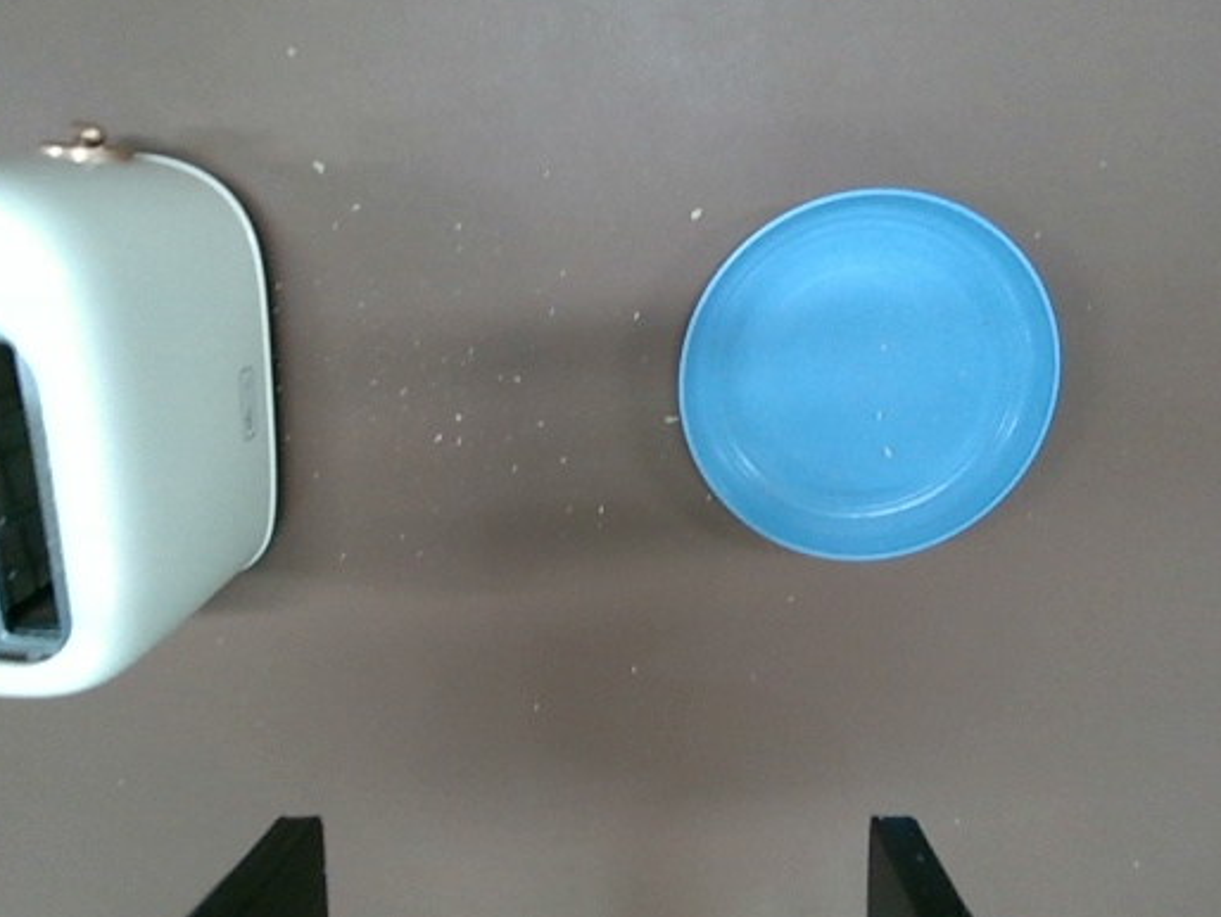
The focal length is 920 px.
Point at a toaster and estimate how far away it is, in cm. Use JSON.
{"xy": [84, 324], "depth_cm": 34.7}
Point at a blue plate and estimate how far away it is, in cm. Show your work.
Position in the image: (870, 381)
Opposite edges: (680, 375), (1058, 375)
Size in the image = 1058 - 680 = 378 px
True size ~ 19.9 cm
Depth = focal length * true size / size in the image = 920 * 19.9 / 378 = 48.4 cm
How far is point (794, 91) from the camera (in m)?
0.46
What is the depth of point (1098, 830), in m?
0.61
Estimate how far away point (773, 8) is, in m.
0.44
